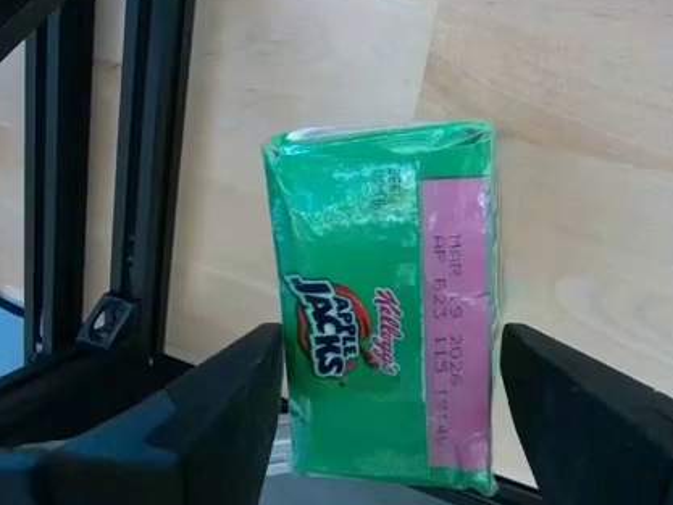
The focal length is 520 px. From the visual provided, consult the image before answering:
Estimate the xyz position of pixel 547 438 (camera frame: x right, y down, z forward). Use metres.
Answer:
(0.035, 0.031, 0.085)

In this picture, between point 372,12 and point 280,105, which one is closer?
point 372,12

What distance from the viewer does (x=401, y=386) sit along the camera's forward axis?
0.335ft

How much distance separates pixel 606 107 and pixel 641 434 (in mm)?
158

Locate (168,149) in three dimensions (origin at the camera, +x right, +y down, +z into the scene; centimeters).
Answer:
(-8.0, -4.9, 25.2)

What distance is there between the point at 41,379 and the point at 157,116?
0.404ft

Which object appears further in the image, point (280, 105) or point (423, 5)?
point (280, 105)

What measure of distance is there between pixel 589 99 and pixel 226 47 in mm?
154

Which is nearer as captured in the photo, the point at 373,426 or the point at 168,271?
the point at 373,426

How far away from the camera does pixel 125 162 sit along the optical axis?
0.816 ft

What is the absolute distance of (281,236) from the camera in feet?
0.34

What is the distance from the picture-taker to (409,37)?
20.7 centimetres

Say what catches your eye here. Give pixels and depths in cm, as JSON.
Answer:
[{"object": "green cereal box", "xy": [373, 300], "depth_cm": 10.0}]

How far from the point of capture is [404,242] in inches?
3.78

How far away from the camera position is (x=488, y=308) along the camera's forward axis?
96 millimetres

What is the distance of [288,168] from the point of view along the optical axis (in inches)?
3.97

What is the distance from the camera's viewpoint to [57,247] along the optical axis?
0.897ft

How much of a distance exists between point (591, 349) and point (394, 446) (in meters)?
0.14
